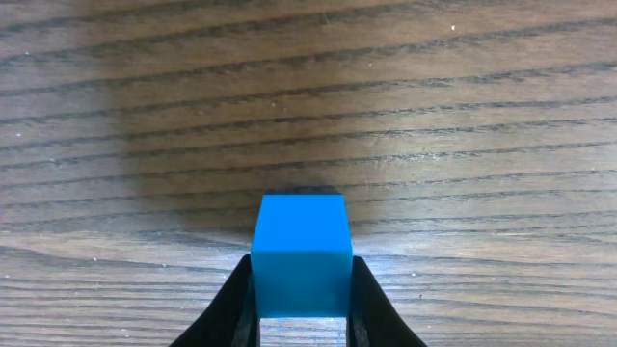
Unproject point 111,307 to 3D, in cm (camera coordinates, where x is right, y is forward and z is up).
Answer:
(-7.8, 12.5, -5.2)

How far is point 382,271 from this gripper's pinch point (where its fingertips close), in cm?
3.4

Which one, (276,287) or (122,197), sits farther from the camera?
(122,197)

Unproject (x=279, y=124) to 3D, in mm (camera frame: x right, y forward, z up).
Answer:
(-8, 93, 15)

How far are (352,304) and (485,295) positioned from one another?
7.7 cm

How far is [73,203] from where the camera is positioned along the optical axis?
4.13 inches

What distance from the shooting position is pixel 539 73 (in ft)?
0.29

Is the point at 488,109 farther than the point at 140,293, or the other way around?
the point at 140,293

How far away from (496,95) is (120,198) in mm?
121

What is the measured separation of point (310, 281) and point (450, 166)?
57 millimetres

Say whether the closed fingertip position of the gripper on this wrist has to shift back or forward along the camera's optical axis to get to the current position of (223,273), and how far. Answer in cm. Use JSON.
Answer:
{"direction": "forward", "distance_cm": 1.8}

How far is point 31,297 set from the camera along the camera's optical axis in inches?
4.84

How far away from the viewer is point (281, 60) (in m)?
0.09

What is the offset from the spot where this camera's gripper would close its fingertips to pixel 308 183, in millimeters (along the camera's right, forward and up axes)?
(0, 2, 28)

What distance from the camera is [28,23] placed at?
0.08m

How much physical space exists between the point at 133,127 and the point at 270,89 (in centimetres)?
4.3

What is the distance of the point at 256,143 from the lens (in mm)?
95

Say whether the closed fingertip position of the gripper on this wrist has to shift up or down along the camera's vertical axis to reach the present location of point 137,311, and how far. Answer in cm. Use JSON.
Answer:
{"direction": "down", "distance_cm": 2.4}

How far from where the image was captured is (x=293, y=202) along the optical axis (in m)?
0.10

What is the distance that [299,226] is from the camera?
86 mm

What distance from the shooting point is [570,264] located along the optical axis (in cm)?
11.9

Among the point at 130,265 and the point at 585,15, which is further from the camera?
the point at 130,265

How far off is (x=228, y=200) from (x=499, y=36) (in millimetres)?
91

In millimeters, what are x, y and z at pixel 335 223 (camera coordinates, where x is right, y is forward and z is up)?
(8, 88, -13)

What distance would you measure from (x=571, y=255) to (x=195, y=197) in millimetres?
138
